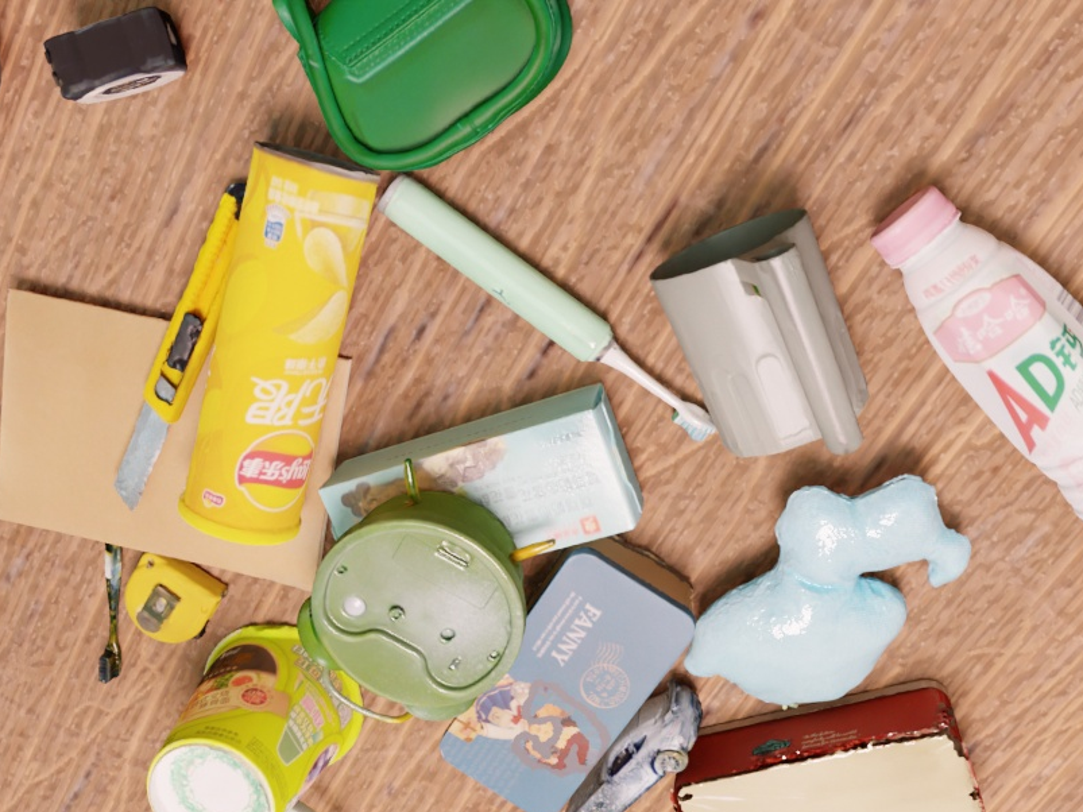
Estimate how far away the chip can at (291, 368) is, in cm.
68.6
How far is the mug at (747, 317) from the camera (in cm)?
61.4
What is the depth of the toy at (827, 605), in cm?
69.4
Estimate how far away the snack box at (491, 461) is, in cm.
71.1
